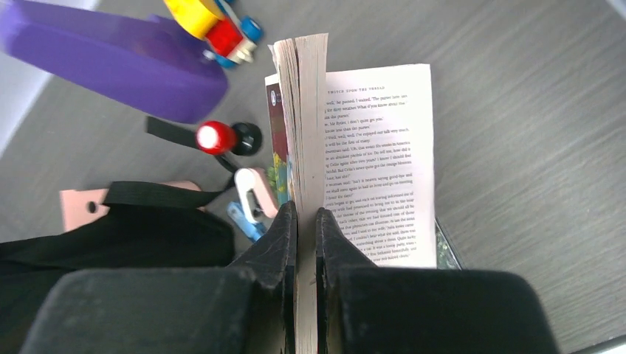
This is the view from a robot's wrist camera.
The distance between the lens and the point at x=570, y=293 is 27.7 cm.
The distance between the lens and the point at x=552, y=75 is 27.1 cm.
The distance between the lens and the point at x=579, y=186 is 26.9 cm.
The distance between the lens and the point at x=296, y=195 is 13.4 cm.
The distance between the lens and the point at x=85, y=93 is 52.6 cm.
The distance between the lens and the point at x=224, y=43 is 35.3 cm.
